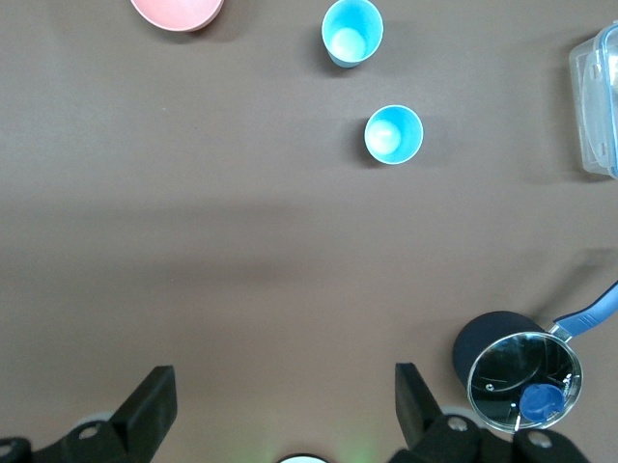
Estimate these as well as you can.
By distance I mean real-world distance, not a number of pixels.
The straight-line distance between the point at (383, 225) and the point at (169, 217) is 34.7 centimeters.
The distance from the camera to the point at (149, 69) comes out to 56.1 centimeters.
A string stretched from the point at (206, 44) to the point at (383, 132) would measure 29.6 centimeters.
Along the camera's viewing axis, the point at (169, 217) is 60.6 centimeters out.
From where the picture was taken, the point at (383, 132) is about 56.7 centimeters away.
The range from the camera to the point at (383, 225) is 59.9 centimeters.
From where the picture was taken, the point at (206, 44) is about 55.2 centimeters away.
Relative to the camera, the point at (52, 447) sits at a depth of 10.5 centimeters.
